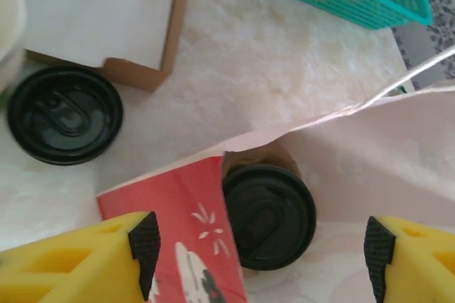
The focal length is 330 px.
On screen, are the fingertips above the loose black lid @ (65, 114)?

No.

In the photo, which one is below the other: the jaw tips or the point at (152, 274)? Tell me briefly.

In the photo, the point at (152, 274) is below the jaw tips.

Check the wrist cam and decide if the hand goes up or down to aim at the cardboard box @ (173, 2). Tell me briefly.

Go up to aim at the cardboard box @ (173, 2).

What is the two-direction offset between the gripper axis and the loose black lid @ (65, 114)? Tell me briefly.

Go 18.0 cm to the left and 6.2 cm down.

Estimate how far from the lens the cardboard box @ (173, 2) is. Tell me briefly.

About 40.7 cm from the camera.

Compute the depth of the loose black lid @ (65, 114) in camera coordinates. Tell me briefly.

Its depth is about 29.8 cm.

